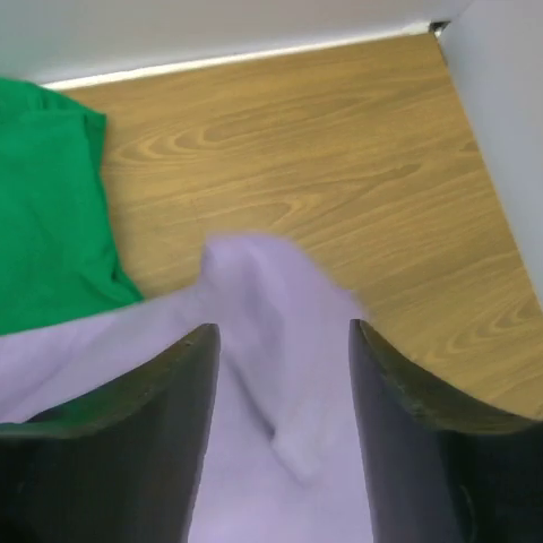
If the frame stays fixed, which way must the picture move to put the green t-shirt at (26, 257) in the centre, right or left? Right
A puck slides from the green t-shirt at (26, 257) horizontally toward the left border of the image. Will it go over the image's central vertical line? No
